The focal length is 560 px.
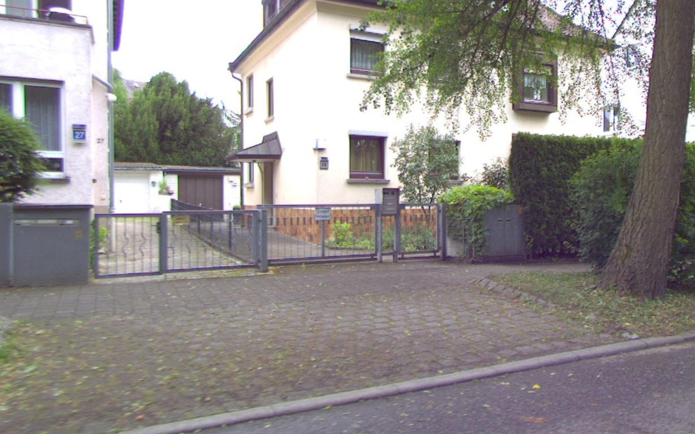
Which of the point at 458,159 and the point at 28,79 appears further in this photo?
the point at 458,159

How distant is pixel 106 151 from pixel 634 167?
11596 mm

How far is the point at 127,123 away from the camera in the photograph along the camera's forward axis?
3597 cm

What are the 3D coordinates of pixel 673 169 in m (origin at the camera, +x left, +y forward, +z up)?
(-4.18, 6.68, 0.59)

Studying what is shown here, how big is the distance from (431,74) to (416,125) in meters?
7.32

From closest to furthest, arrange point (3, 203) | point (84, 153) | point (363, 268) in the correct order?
point (3, 203) → point (363, 268) → point (84, 153)

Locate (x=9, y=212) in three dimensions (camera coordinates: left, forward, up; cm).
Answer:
(463, 827, 6)

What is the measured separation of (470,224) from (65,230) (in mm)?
7244

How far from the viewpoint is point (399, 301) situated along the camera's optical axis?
24.2 ft

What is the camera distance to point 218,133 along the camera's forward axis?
39.7 meters

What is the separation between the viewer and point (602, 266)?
707 centimetres

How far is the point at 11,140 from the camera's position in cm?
836

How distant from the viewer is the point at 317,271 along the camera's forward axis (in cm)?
949

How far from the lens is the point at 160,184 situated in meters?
27.2

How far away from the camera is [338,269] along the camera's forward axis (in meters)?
10.1

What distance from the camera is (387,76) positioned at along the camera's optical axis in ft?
35.7

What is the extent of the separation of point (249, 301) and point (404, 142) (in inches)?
347

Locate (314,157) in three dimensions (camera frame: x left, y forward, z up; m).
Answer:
(0.85, 15.20, 1.56)

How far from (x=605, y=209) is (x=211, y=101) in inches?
1389

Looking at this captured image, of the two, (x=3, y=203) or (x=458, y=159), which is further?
(x=458, y=159)

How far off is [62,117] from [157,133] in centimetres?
2719

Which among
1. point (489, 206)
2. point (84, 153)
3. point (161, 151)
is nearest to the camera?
point (489, 206)

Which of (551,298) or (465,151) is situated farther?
(465,151)
